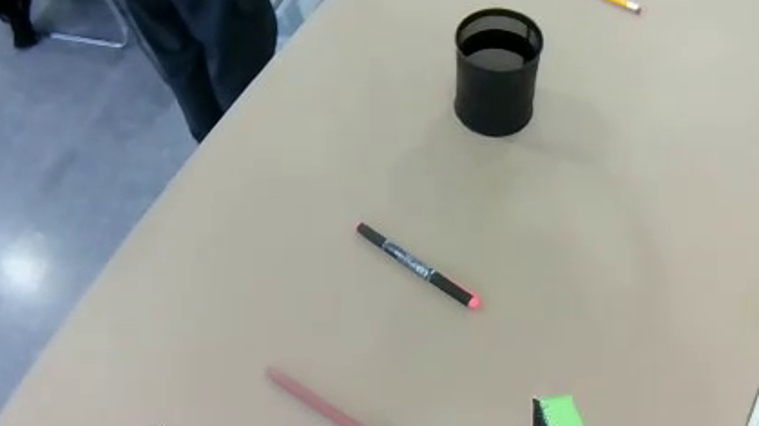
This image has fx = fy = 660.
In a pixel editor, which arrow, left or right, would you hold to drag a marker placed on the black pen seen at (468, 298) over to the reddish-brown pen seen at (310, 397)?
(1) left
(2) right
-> 1
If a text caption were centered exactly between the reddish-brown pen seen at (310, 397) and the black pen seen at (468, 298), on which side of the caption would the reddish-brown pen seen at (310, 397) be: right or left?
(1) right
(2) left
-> 2
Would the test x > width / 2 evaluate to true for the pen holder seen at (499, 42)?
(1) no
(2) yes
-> 2
